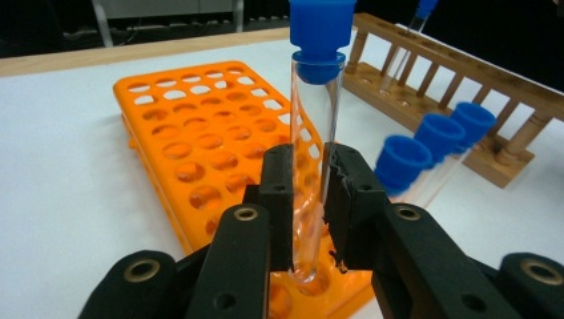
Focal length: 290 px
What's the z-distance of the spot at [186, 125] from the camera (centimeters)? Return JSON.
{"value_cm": 21.2}

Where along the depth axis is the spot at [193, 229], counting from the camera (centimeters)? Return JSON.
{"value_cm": 14.7}

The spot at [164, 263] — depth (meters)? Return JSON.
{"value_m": 0.060}

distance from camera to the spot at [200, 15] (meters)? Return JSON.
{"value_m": 2.086}

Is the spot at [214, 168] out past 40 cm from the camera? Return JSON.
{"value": false}

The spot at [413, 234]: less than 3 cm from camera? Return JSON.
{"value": false}

